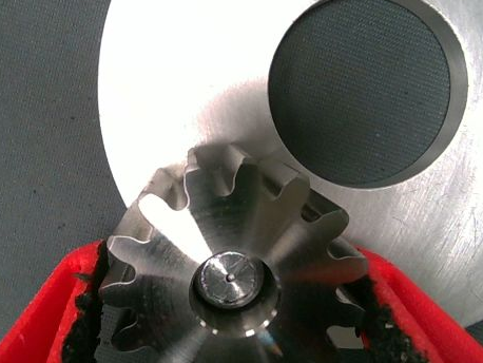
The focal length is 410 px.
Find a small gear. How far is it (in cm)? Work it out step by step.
Position in the image: (230, 260)
Endpoints: (127, 214), (338, 357)
Apparent span = sqrt((338 - 127)**2 + (357 - 214)**2) = 255 px
Actual span ~ 4.9 cm
Depth = focal length * actual span / apparent span = 410 * 4.9 / 255 = 7.9 cm
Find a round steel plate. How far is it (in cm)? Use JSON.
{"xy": [205, 6], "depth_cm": 10.5}
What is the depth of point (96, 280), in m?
0.083
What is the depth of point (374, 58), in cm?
11.0
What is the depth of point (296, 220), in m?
0.075
